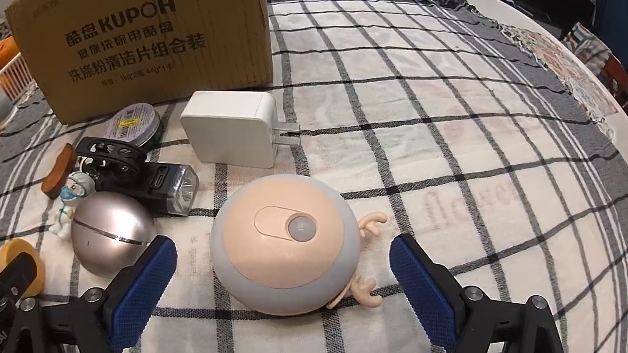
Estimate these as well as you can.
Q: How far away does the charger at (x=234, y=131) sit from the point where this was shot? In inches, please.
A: 5.8 in
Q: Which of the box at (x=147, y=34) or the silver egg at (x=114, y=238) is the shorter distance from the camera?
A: The silver egg
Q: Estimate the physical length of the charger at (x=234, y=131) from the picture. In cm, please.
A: 7.5 cm
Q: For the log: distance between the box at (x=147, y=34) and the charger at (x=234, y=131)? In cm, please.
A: 10.7 cm
